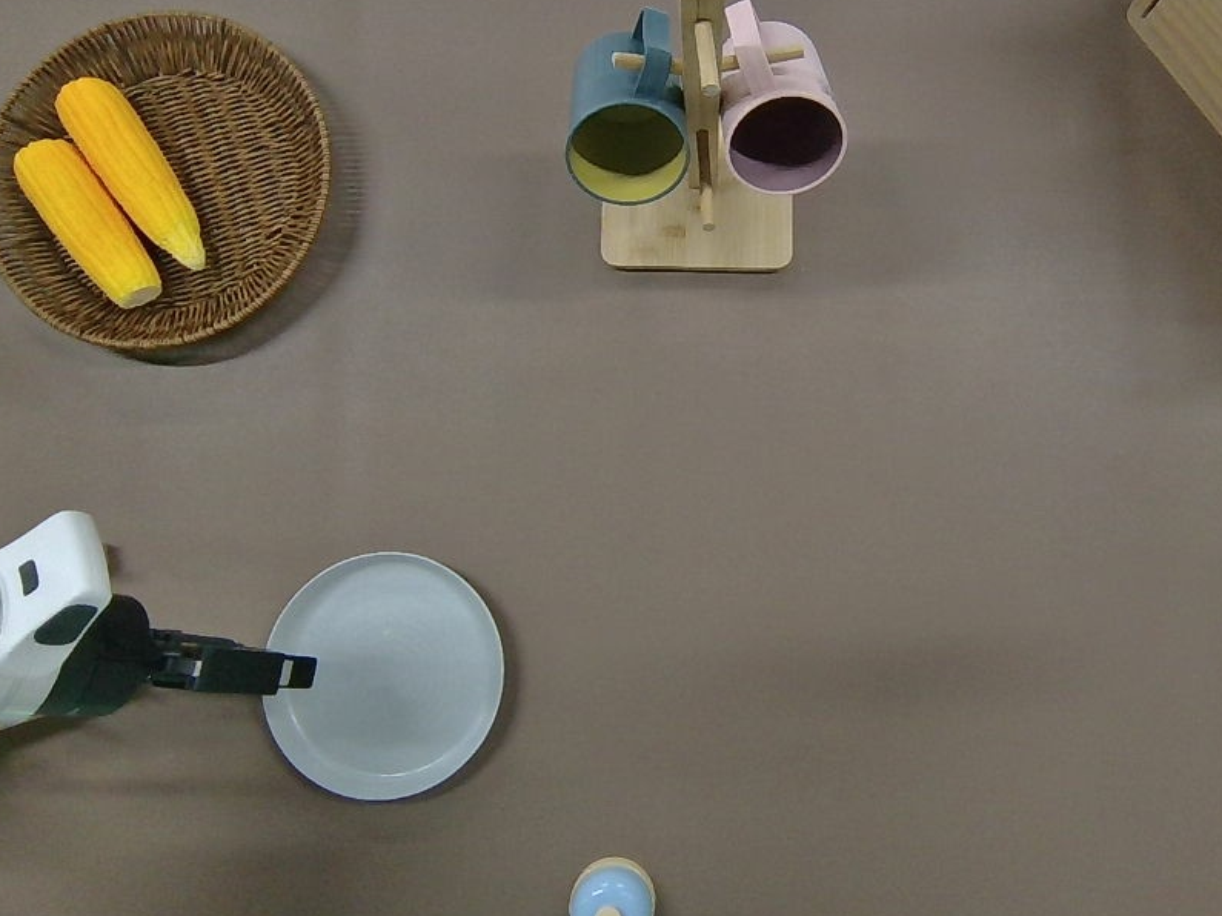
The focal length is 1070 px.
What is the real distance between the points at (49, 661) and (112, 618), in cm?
5.2
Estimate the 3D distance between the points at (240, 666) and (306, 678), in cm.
7.0
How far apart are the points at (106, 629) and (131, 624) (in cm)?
1.6
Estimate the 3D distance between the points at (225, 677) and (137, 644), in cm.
5.4
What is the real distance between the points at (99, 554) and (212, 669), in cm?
10.4
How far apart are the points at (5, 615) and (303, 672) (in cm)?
19.8
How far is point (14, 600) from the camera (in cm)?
58.8
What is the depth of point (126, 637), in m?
0.647
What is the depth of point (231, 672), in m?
0.675
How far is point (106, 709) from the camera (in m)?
0.647
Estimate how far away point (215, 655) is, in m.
0.661
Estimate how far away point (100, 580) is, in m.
0.594
